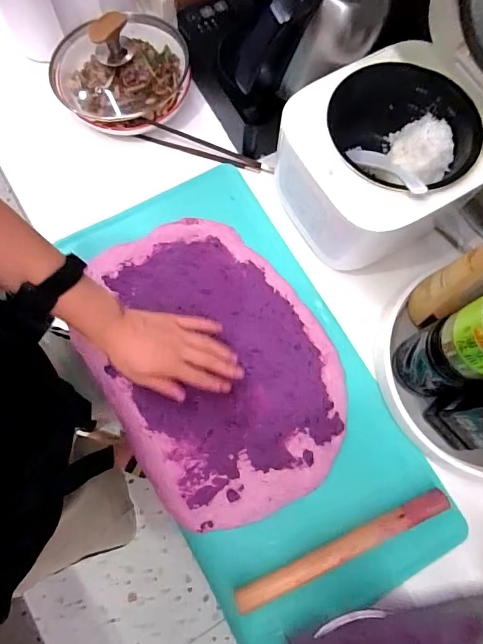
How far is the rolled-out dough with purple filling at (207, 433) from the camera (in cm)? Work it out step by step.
Edge pixels: (145, 234), (292, 502)
Actual span ~ 41.0 cm
Apparent span = sqrt((292 - 145)**2 + (502 - 234)**2) = 306 px
Focal length ~ 410 px
Distance = focal length * actual span / apparent span = 410 * 41.0 / 306 = 54.9 cm
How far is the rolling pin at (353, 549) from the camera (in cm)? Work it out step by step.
Edge pixels: (235, 605), (446, 496)
Actual span ~ 28.6 cm
Apparent span = sqrt((446 - 235)**2 + (605 - 496)**2) = 237 px
Distance = focal length * actual span / apparent span = 410 * 28.6 / 237 = 49.5 cm
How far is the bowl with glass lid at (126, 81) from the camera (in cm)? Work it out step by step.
Edge pixels: (48, 74), (190, 74)
Actual span ~ 20.8 cm
Apparent span = 190 - 48 = 142 px
Distance = focal length * actual span / apparent span = 410 * 20.8 / 142 = 60.1 cm
